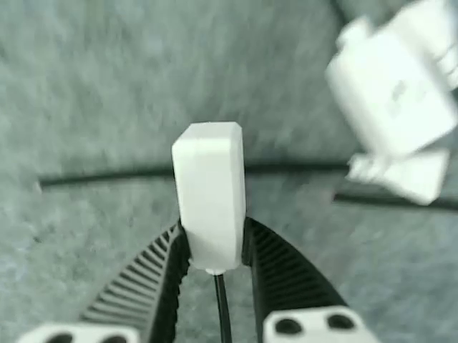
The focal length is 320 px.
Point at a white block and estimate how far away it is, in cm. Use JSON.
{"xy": [209, 189], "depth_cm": 10.8}
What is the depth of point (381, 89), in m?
0.13
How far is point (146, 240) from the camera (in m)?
0.14
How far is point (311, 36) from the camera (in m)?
0.14
